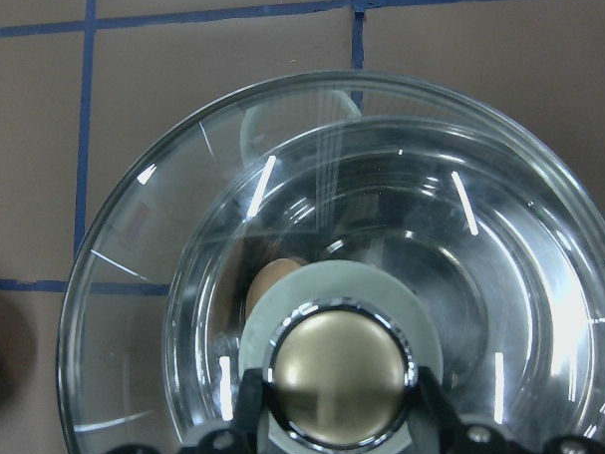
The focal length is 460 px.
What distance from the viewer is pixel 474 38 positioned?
0.356 m

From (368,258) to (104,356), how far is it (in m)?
0.151

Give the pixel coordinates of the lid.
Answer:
(151, 287)

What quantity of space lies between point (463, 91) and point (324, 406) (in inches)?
11.47

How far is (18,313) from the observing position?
406 mm

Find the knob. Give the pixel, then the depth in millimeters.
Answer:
(340, 379), 141 millimeters

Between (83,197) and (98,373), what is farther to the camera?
(83,197)

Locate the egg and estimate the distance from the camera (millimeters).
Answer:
(263, 278), 272 millimeters

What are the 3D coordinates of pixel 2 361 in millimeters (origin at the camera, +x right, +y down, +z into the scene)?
(-264, 118, 406)

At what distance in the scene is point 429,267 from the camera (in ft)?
0.894

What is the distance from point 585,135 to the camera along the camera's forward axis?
0.339 meters

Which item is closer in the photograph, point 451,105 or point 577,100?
point 451,105

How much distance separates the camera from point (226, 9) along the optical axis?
38.9 centimetres

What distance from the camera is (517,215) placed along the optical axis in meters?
0.220

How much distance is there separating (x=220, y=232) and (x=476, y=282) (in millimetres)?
146

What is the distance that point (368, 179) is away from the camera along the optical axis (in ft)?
0.821

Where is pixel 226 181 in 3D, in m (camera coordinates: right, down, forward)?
(-0.039, -0.024, 0.239)

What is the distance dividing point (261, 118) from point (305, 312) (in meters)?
0.107

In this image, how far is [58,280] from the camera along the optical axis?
1.316ft

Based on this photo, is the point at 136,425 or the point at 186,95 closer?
the point at 136,425
